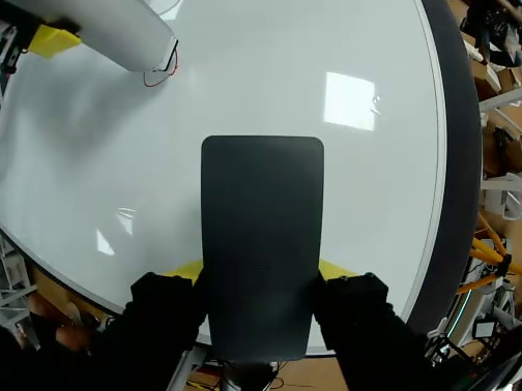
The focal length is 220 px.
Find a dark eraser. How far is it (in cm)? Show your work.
Pixel: (262, 242)
Edges: (202, 248), (320, 250)
Size in pixels = √((320 - 202)² + (250 - 248)²) = 118 px
True size ≈ 5.0 cm
Distance from the camera = focal length · true size / size in pixels = 220 · 5.0 / 118 = 9.3 cm
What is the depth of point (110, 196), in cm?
20.8
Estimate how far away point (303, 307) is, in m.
0.088
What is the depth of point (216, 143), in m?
0.087
